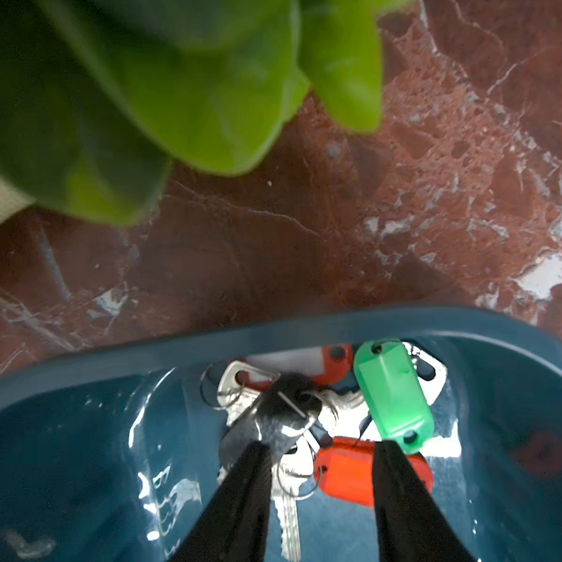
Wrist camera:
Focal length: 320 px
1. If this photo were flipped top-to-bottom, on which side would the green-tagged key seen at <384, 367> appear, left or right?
Right
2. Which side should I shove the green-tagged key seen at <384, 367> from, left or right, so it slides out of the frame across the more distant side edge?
Right
